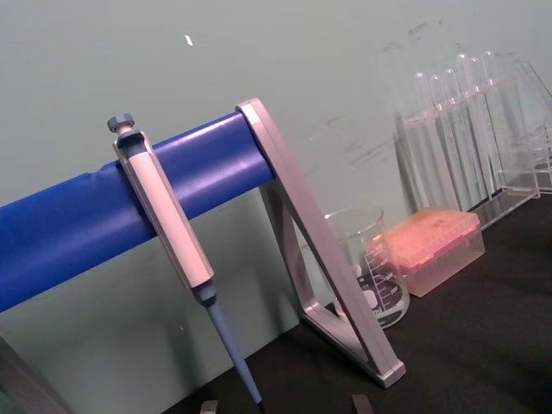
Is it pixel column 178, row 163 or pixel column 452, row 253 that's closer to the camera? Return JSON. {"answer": "pixel column 178, row 163"}
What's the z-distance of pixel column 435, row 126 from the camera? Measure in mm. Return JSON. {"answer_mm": 553}
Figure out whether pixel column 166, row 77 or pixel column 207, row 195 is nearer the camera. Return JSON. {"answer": "pixel column 207, row 195"}
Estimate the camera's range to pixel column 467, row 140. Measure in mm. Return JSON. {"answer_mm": 573}
